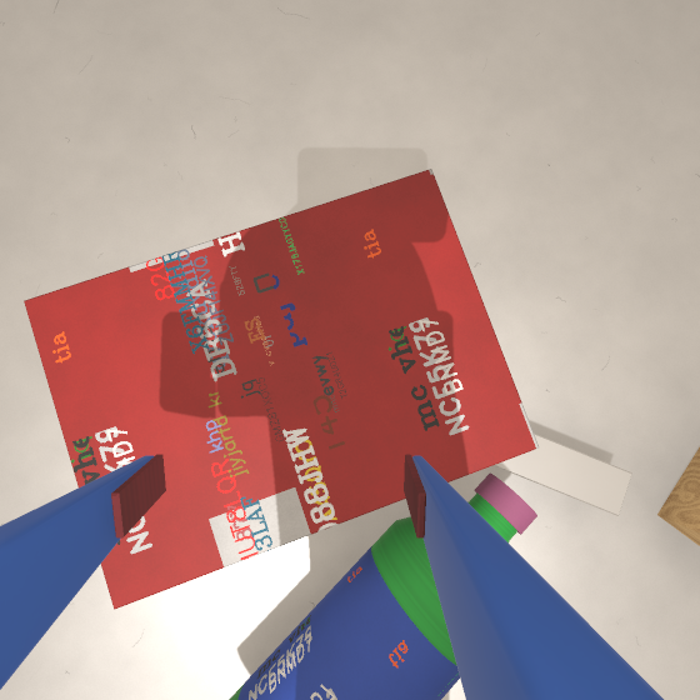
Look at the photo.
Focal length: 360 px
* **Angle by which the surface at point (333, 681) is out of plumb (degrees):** 56
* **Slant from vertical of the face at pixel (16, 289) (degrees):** 90
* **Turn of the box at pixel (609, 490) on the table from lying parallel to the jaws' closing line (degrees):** 22
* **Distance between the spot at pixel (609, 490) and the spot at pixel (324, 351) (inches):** 7.5
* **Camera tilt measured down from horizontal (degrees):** 85
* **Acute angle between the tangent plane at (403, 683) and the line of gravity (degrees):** 90
